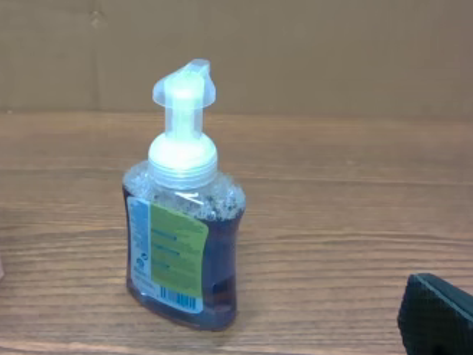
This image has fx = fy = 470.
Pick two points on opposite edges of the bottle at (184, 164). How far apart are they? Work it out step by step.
Actual span: about 17.0 cm
Opposite edges: (184, 66), (184, 324)
Span in pixels = 324 - 66 = 258 px
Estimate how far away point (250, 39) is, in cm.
59.0
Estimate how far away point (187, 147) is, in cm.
27.5
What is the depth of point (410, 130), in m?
0.59
